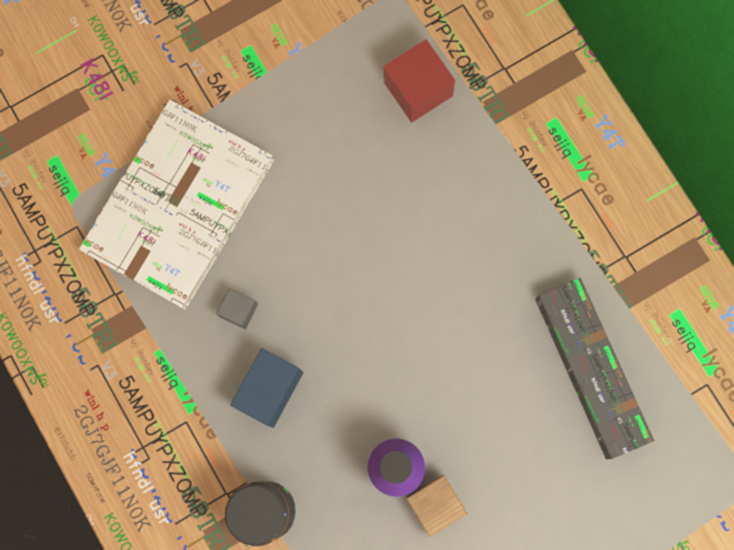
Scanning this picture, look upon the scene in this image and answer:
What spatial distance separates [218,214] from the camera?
49.87 inches

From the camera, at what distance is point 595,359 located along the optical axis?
1.22 meters

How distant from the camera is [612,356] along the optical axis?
1.22 meters

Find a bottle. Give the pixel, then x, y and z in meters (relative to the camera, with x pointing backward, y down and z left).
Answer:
(395, 467), at (-1.100, 0.181, -0.027)

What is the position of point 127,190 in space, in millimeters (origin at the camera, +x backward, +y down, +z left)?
(-1274, -92, 260)

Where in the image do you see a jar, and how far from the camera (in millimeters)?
[260, 512], 1126 millimeters

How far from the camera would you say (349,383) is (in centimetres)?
125.4

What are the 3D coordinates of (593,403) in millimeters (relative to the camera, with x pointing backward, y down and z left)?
(-1207, 132, -232)

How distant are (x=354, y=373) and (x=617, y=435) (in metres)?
0.28

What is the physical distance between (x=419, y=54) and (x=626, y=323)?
36.2 cm

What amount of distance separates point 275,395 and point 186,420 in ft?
0.39

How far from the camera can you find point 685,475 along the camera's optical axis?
1.23m

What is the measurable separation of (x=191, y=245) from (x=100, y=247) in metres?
0.10

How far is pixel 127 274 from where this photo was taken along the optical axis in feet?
4.13

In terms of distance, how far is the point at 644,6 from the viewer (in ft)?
4.76

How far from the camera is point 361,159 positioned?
1.29 meters
